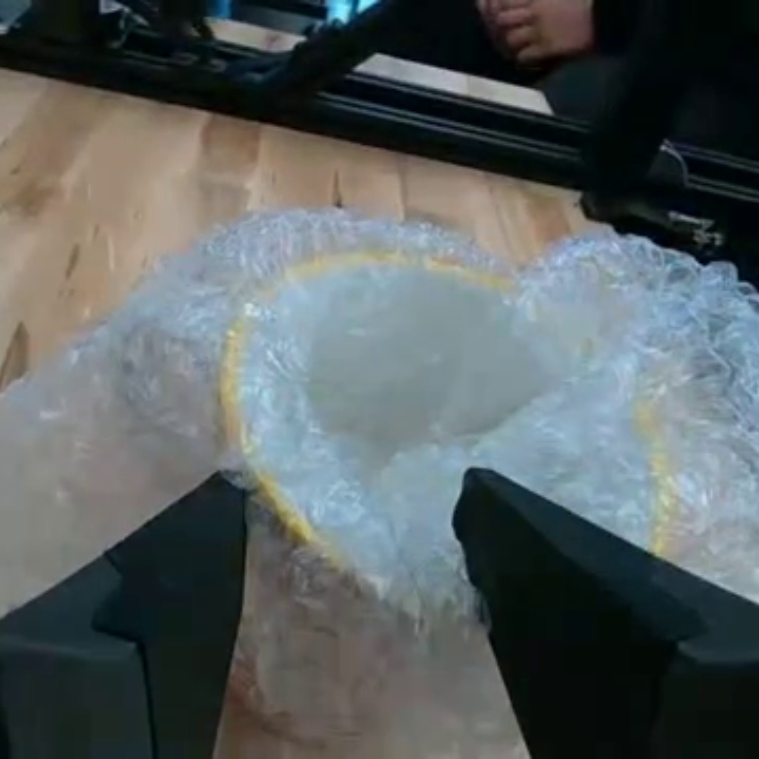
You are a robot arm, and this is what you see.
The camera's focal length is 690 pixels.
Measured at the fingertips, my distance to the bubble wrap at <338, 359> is 41 millimetres.
